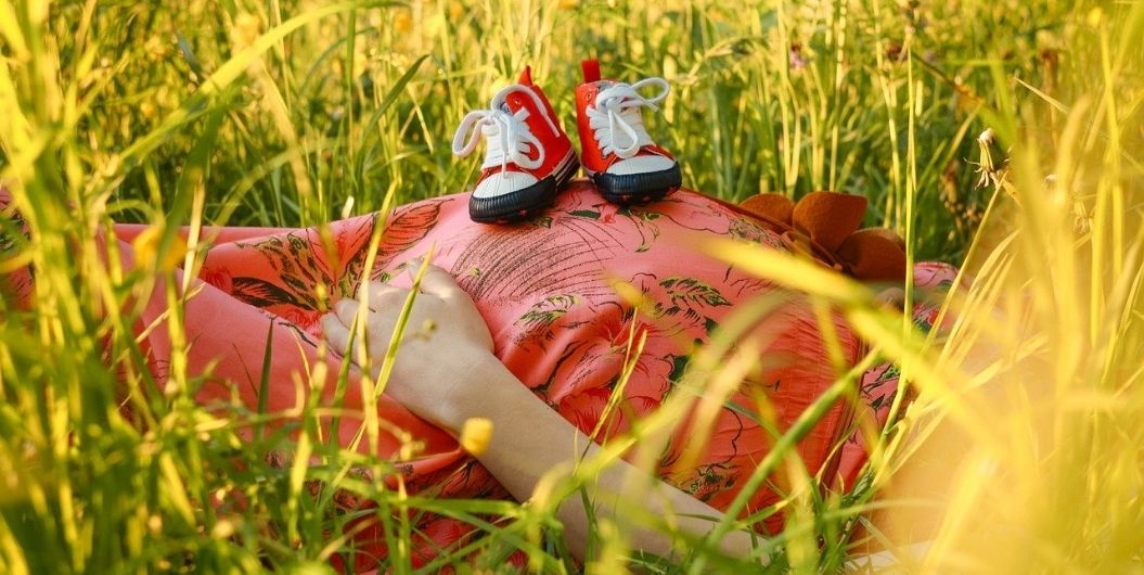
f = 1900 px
Question: Where along the depth axis is the red baby sneaker at pixel (516, 154), counting from the camera (m)? Answer in JSON.
Answer: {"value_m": 1.193}

